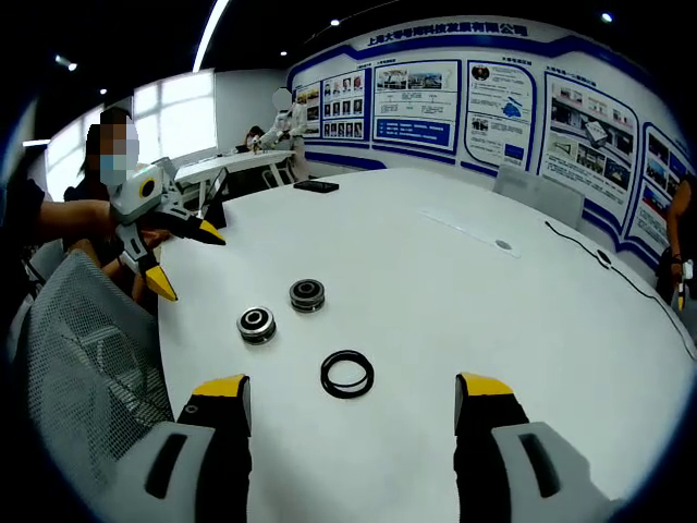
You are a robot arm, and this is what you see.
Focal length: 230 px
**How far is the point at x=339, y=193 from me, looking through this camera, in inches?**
Estimated at 26.2 inches.

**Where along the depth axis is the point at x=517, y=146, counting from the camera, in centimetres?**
The camera is 141.6 centimetres from the point at x=517, y=146.

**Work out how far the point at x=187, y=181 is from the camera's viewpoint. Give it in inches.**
Close to 55.2 inches.

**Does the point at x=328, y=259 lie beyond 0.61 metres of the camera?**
No

